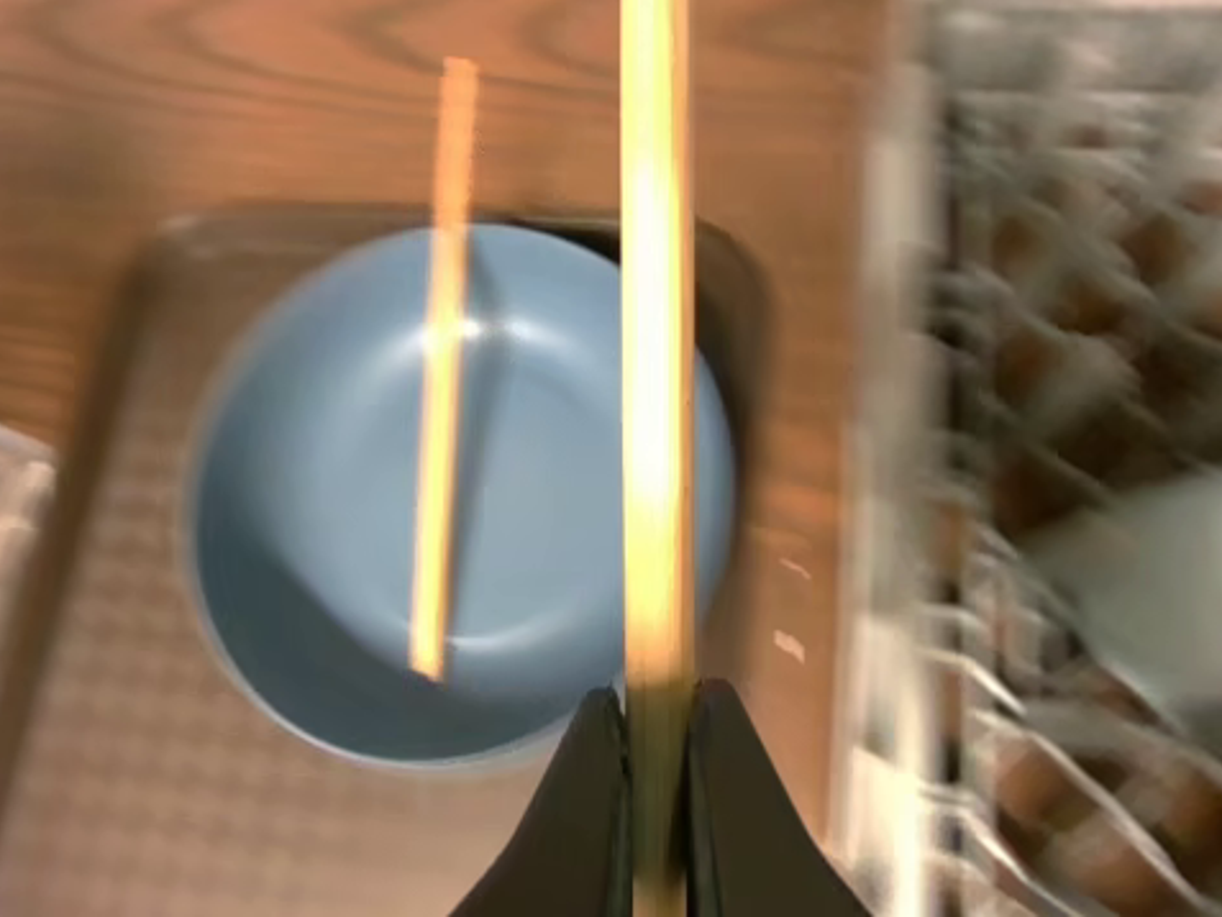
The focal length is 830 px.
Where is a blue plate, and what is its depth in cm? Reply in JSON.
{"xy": [303, 459], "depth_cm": 34.6}
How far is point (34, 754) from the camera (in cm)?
34.0
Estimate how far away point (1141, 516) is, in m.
0.258
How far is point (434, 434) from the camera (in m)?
0.351
